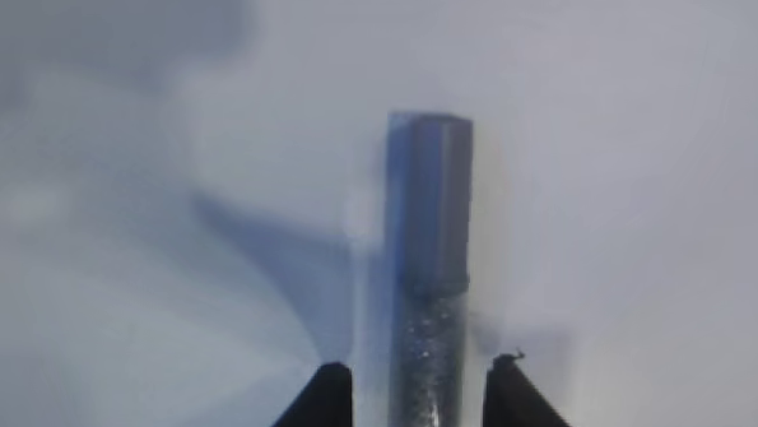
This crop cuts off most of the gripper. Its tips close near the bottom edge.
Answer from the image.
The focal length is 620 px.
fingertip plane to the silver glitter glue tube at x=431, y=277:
6 mm
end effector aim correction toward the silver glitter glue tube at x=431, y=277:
Right: 2 mm / up: 25 mm
